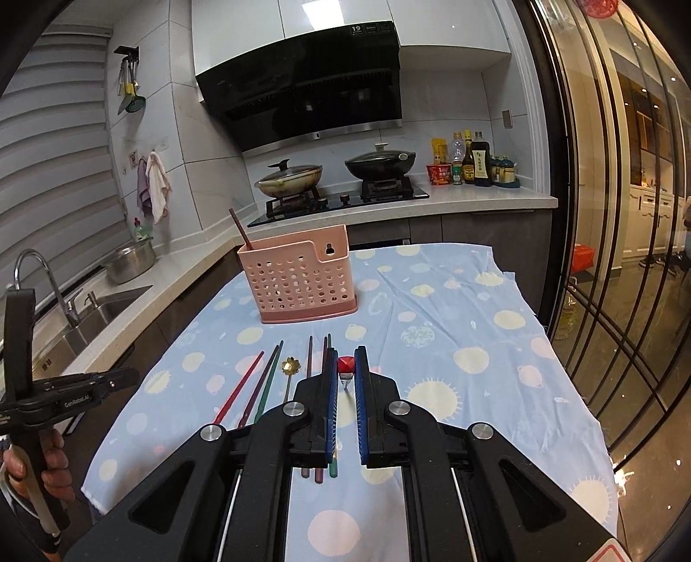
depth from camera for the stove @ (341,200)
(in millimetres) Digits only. 1029
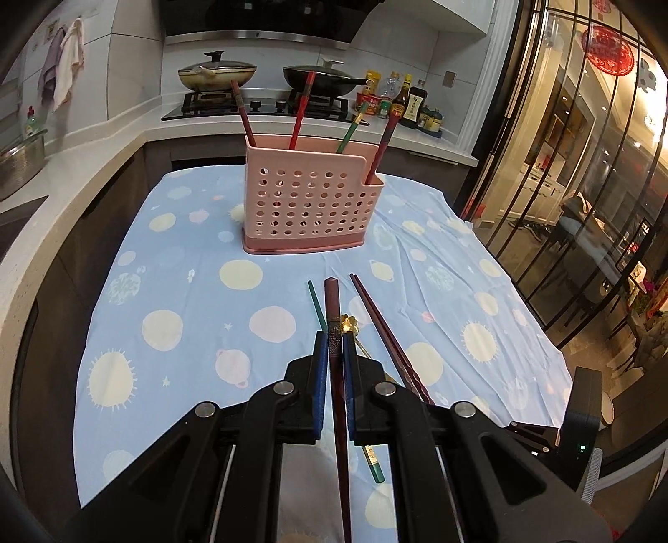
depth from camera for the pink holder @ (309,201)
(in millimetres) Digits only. 303
